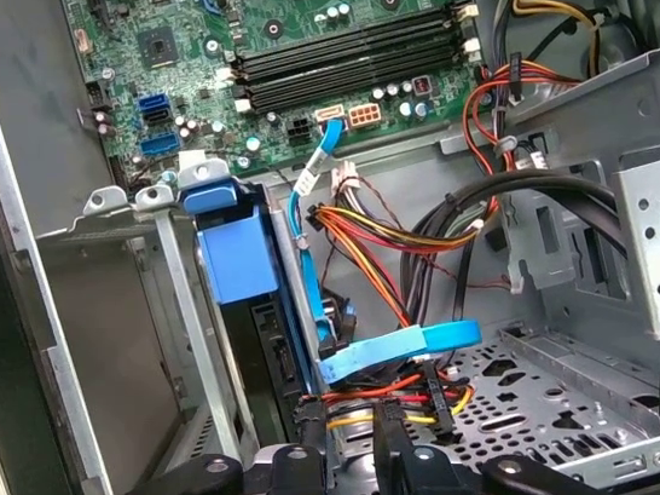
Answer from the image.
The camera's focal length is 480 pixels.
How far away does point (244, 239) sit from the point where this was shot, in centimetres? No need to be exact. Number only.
17
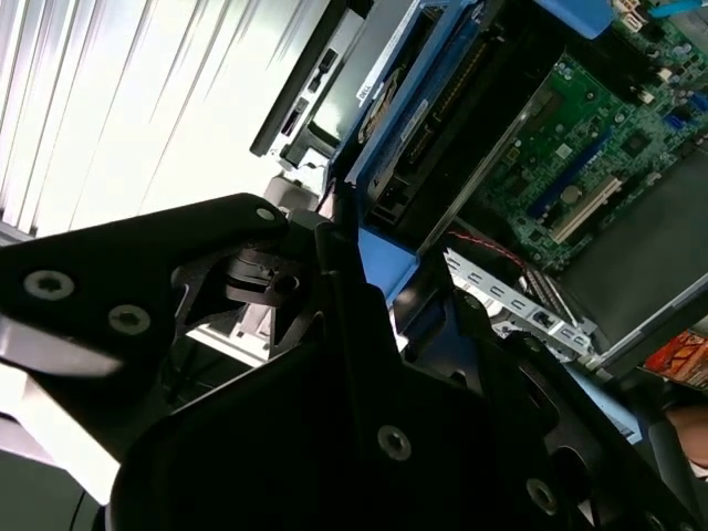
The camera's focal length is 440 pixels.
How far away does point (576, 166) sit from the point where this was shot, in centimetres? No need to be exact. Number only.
43
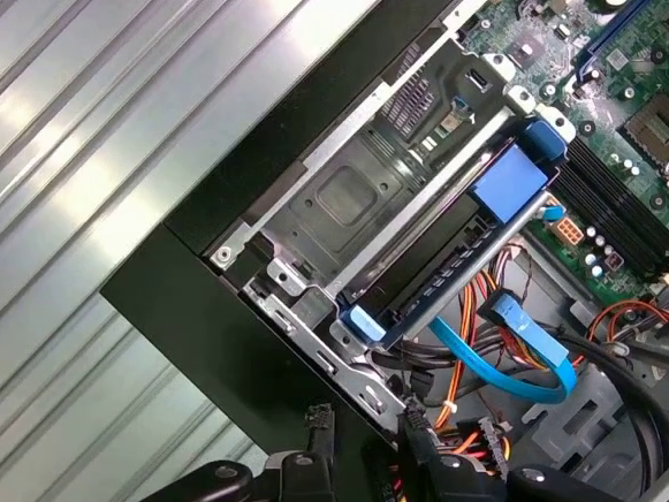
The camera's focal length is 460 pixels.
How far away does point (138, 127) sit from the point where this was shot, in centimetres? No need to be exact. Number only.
33
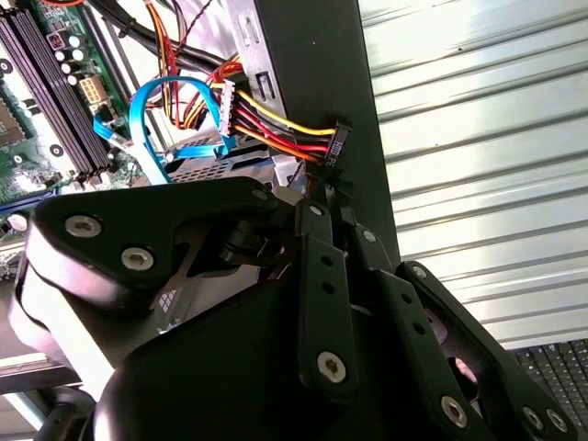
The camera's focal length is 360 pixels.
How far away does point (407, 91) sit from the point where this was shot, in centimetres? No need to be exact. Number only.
31
